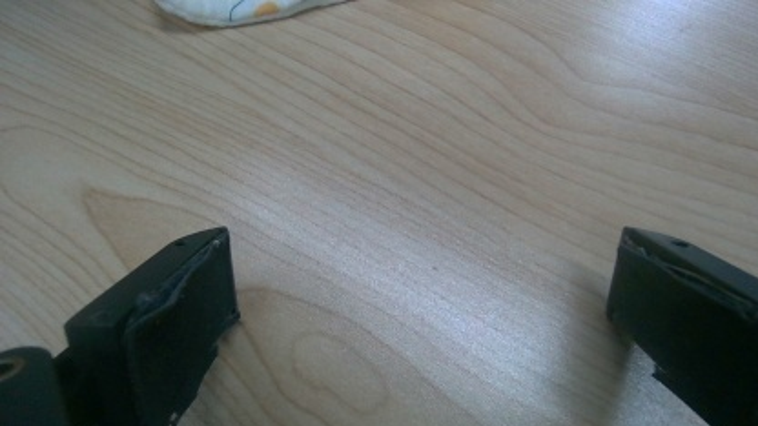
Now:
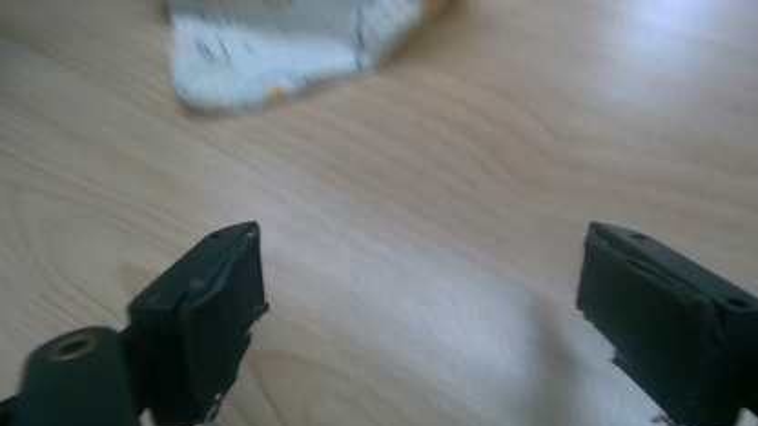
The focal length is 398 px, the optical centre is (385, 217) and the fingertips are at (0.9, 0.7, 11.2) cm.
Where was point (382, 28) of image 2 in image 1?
out of view
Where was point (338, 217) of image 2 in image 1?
[335, 144]
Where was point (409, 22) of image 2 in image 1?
out of view
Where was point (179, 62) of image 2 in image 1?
out of view
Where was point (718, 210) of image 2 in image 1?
[752, 159]
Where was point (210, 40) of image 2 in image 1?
out of view
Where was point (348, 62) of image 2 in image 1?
out of view
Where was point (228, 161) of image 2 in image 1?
[210, 76]
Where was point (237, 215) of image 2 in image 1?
[218, 136]
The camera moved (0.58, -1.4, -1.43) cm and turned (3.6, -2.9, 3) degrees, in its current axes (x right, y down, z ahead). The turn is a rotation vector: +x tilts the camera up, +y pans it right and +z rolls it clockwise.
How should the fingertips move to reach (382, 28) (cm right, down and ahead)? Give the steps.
Match in image 1: out of view, so can't triangulate
Depth ≈ 17.4 cm
Right of the camera = (x − centre x) × depth ÷ focal length = (382 − 385) × 17.4 ÷ 398 = -0.1 cm
Down from the camera = (y − centre y) × depth ÷ focal length = (28 − 217) × 17.4 ÷ 398 = -8.3 cm
From the fingertips = (right, down, depth) − fingertips = (-0.1, -8.3, 17.4) − (0.9, 0.7, 11.2) = (-1.0, -9.0, 6.2) cm
Between the fingers? no
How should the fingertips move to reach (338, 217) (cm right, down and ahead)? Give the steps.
Match in image 1: (335, 144)
Lens distortion: small
With the camera's turn undone = (335, 144) rotated by (-3.6, 2.9, -3) degrees = (353, 172)
Disparity in y = 172 − 217 = -45 px
Pixels from centre = 172 − 217 = -45 px
Depth = (focal length × move down − pixels from centre × move ahead) ÷ disparity = (398 × (-1.4) − (-45) × (-1.43)) ÷ (-45) = (-557.2 − 64.35) ÷ (-45) = -621.55 ÷ (-45) = 13.8 cm
Right of the camera = (x − centre x) × depth ÷ focal length = (338 − 385) × 13.8 ÷ 398 = -1.6 cm
Down from the camera = (y − centre y) × depth ÷ focal length = (217 − 217) × 13.8 ÷ 398 = 0.0 cm
From the fingertips = (right, down, depth) − fingertips = (-1.6, 0.0, 13.8) − (0.9, 0.7, 11.2) = (-2.5, -0.7, 2.6) cm
Between the fingers? no
